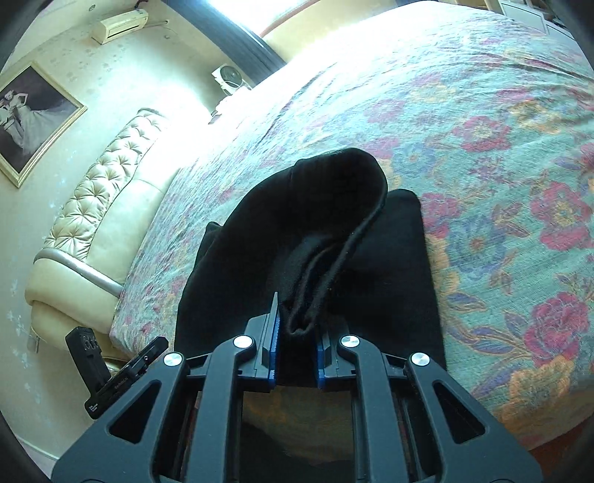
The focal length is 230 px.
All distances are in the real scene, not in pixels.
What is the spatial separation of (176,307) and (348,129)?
0.505 m

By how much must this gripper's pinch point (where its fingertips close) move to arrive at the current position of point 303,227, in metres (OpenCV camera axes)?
(0.004, -0.047, 0.061)

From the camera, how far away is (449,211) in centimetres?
18.5

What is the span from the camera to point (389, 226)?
177mm

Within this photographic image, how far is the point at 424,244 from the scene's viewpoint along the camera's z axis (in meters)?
0.158

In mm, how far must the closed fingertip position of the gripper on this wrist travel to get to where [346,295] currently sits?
52

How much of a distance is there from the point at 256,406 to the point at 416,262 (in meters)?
0.231

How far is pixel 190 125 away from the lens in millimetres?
1503

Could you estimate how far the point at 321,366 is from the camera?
0.231ft

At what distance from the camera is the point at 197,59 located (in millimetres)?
2096

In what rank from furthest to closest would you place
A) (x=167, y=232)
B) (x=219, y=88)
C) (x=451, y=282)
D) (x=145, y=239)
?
1. (x=219, y=88)
2. (x=145, y=239)
3. (x=167, y=232)
4. (x=451, y=282)

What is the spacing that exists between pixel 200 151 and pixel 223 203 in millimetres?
893

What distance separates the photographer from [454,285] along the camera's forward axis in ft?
0.502

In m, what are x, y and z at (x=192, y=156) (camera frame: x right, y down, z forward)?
(-0.684, -0.537, 1.291)

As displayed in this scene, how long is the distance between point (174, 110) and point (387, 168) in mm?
1865

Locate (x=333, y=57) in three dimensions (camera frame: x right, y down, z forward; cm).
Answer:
(13.9, -72.8, 69.2)

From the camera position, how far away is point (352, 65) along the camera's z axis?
535 mm

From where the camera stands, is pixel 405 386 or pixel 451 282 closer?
pixel 405 386

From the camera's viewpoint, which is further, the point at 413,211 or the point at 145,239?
the point at 145,239

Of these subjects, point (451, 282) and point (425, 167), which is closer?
point (451, 282)

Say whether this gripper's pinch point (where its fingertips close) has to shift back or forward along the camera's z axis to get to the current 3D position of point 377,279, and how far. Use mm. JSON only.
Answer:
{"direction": "forward", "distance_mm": 31}

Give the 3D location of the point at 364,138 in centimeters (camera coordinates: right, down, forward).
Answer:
(10.3, -15.7, 32.0)

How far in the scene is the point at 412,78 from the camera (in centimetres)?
32.2

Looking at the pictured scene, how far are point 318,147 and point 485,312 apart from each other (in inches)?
14.30

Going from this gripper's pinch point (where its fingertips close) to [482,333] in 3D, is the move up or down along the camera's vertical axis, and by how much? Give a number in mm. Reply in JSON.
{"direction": "down", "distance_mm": 34}

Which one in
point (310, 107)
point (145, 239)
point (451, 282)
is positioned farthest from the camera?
point (145, 239)

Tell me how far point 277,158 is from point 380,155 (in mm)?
256
